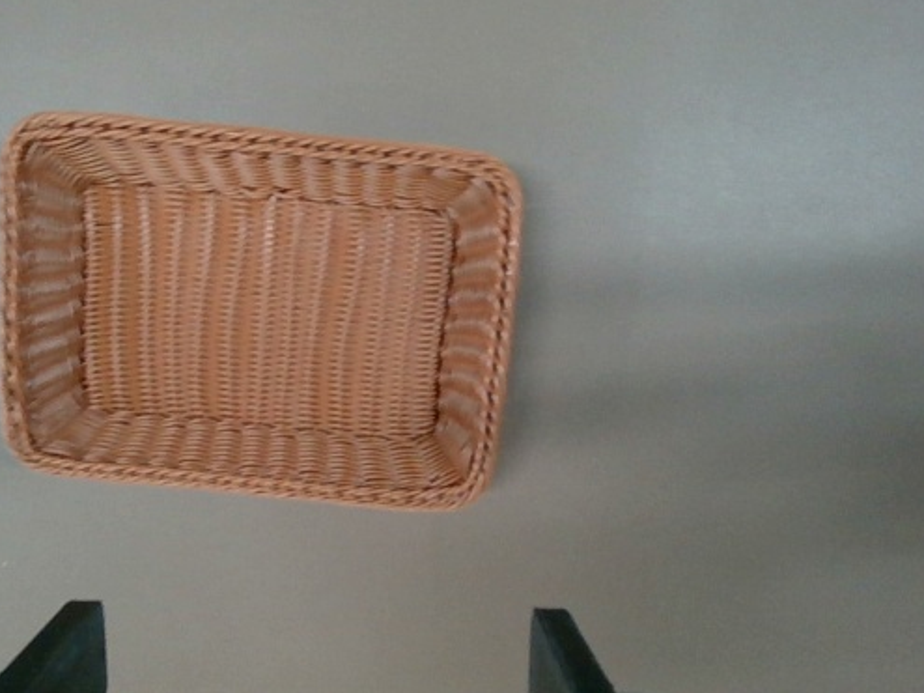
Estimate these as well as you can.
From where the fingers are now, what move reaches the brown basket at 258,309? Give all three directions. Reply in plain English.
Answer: 7.0 centimetres to the left, 7.7 centimetres up and 39.0 centimetres forward to reach the brown basket at 258,309.
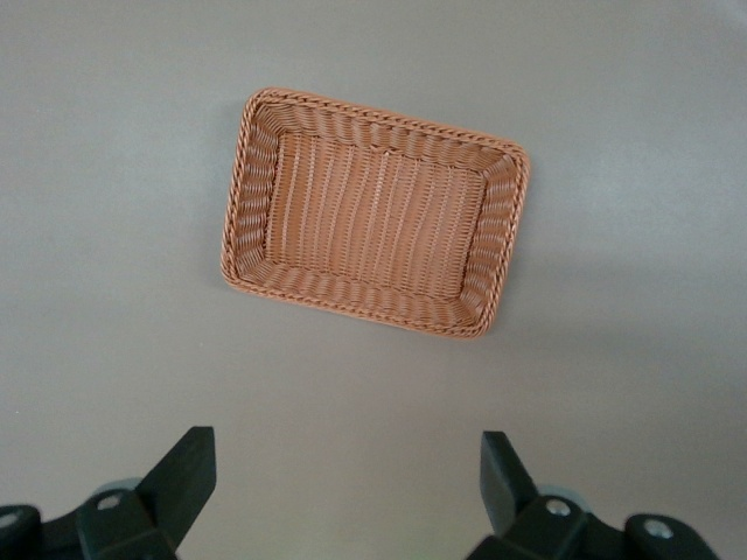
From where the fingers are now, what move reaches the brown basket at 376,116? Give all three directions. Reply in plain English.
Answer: 0.9 centimetres to the right, 22.7 centimetres up and 38.6 centimetres forward to reach the brown basket at 376,116.
